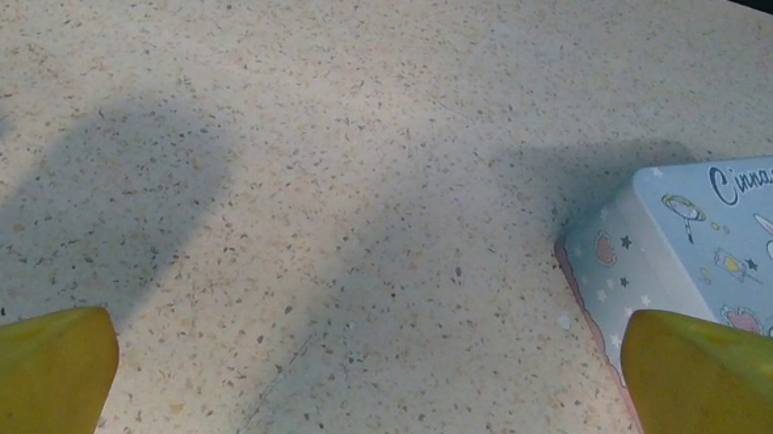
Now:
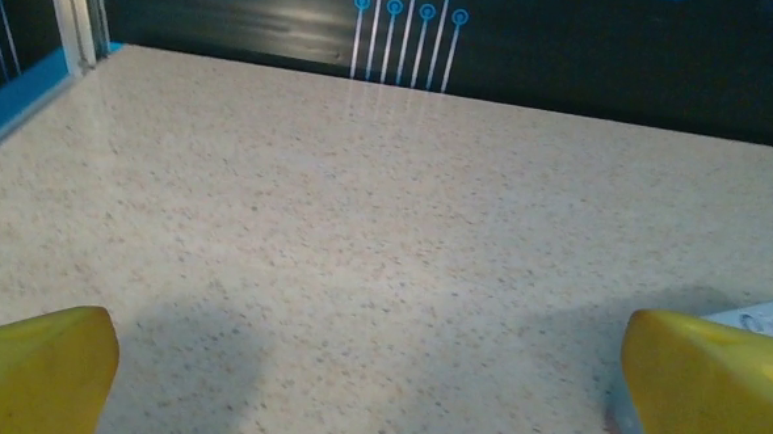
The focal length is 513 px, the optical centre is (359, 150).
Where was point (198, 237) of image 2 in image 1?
[166, 31]
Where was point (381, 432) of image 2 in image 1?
[344, 237]
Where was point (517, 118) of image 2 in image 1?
out of view
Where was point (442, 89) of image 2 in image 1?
out of view
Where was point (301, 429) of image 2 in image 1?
[266, 228]
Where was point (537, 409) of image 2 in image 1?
[494, 233]
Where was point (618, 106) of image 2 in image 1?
out of view
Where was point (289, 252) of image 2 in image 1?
[264, 57]
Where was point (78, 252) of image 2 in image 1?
[30, 31]
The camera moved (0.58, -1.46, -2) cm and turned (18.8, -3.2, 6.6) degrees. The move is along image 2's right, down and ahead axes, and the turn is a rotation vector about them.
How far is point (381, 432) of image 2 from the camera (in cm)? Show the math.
In image 1: (344, 237)
Lens distortion: small
With the camera's turn undone = (344, 237) rotated by (-18.8, 3.2, -6.6) degrees = (395, 427)
Parallax in x = 395 − 381 = 14 px
Pixels from centre = 395 − 359 = 36 px
Depth = (focal length × move right − pixels from centre × move ahead) / parallax = (513 × 0.58 − 36 × (-2)) / 14 = (297.54 − (-72)) / 14 = 369.54 / 14 = 26.4 cm
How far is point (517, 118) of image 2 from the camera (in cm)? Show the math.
In image 1: out of view, so can't triangulate
Estimated depth ≈ 56.9 cm
